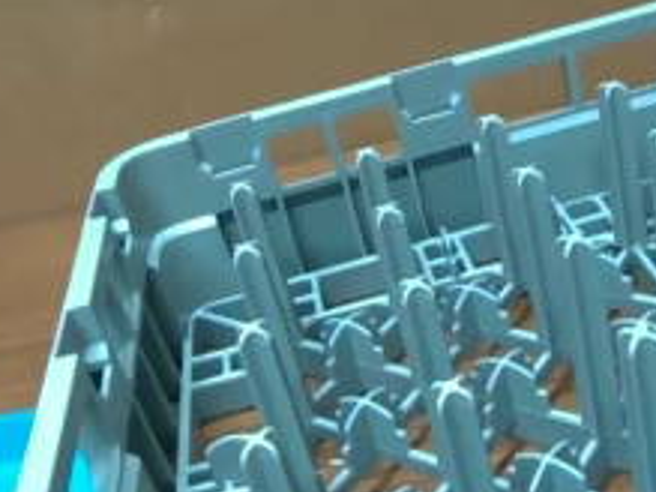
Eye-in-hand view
The camera is separated from the point at (166, 487) by 0.361 m.
The depth of the point at (40, 337) is 0.524 m.
The point at (585, 124) has a depth from the camera of 0.430 m.
The Euclidean distance from the point at (576, 184) to the point at (313, 112) measures 0.126 m.
The distance between the lens and the point at (136, 286) is 0.397 m.
